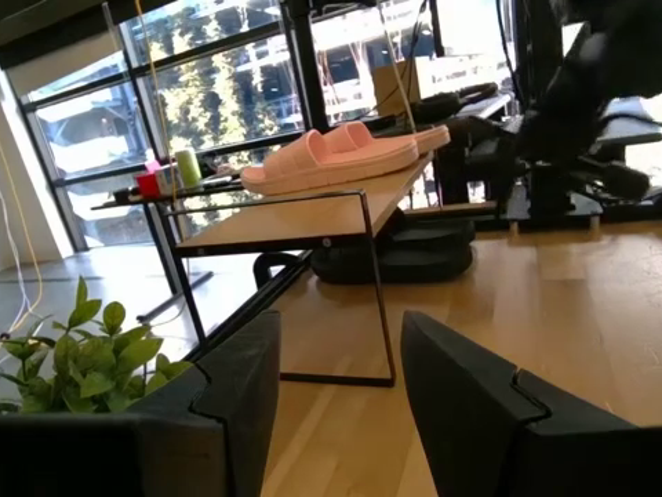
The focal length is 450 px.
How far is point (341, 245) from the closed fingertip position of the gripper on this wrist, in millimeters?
254

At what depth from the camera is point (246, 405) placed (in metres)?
0.067

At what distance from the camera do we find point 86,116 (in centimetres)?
361.4

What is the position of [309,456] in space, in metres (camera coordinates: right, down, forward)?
(-0.017, 0.159, 0.339)

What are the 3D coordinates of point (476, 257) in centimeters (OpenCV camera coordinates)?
(20.4, 1.3, 64.4)

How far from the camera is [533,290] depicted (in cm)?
52.1

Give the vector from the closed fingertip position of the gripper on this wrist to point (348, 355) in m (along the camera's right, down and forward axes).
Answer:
(0.014, 0.091, 0.355)

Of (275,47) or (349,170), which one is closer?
(349,170)

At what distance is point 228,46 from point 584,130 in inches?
125.83

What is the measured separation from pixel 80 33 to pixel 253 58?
1501 mm

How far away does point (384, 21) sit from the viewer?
1.099 m

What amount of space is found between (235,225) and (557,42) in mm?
507

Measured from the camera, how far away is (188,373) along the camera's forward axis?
0.070 metres

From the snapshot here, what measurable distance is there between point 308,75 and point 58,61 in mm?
3330

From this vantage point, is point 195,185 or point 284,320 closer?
point 284,320

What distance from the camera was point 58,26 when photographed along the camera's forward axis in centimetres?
343.0

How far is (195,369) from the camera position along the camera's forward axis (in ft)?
0.235

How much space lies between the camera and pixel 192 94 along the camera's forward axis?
3.318m

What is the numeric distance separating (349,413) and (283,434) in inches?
2.29

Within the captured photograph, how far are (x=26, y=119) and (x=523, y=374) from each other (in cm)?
477.8

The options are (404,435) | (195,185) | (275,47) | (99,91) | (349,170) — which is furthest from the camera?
(99,91)

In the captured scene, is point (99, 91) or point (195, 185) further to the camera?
point (99, 91)

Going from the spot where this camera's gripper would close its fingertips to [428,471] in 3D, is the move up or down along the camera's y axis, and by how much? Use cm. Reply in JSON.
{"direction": "down", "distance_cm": 13.3}

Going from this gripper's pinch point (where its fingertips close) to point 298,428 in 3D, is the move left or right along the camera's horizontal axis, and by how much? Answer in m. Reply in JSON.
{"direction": "left", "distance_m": 0.031}

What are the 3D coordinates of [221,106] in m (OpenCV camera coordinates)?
(-0.821, -1.050, 3.280)

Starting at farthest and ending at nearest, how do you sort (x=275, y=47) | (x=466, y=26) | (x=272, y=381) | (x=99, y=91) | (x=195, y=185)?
(x=99, y=91) → (x=275, y=47) → (x=195, y=185) → (x=466, y=26) → (x=272, y=381)

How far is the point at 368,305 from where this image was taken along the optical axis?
22.31 inches
